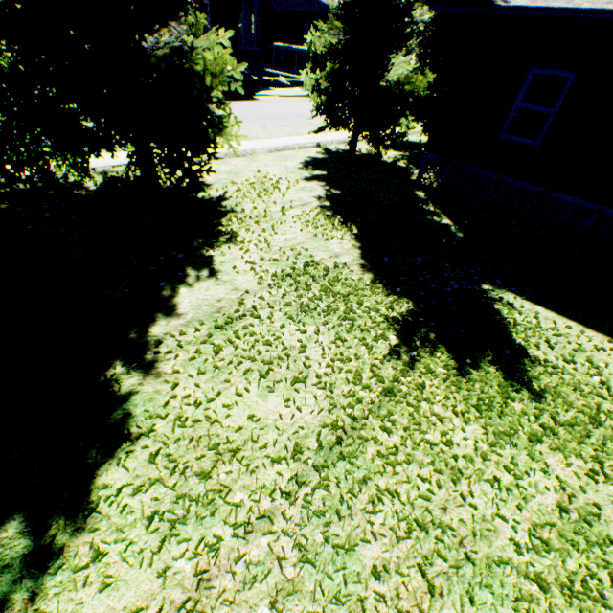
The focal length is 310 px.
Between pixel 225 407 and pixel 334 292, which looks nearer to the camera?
pixel 225 407

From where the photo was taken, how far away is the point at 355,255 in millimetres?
6641

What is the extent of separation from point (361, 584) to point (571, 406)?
142 inches

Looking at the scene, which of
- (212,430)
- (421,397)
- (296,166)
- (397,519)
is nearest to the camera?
(397,519)

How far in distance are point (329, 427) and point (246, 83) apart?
24.7 meters

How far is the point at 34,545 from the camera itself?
2.48m

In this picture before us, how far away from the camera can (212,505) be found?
9.29 ft

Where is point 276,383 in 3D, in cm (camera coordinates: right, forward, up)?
(-38, 391, -98)

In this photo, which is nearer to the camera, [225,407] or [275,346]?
[225,407]

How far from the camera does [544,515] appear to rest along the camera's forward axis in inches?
121

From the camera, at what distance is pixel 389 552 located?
271 cm

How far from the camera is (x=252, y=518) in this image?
2789mm

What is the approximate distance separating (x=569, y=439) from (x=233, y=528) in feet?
13.0

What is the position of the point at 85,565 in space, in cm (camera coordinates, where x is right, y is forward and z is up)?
(-172, 239, -202)

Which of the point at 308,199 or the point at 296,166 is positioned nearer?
the point at 308,199

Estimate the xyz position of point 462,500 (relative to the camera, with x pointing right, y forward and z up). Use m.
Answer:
(1.58, 3.11, -1.97)

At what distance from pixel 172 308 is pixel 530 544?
5067 mm

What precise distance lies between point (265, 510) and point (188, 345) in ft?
7.57

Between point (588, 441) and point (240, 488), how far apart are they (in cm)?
416

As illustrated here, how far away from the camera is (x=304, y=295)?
5.35 metres

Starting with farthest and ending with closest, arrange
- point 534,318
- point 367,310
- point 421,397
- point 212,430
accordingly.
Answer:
point 534,318
point 367,310
point 421,397
point 212,430

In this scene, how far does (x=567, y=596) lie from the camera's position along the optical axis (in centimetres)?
261

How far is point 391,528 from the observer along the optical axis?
9.27 feet
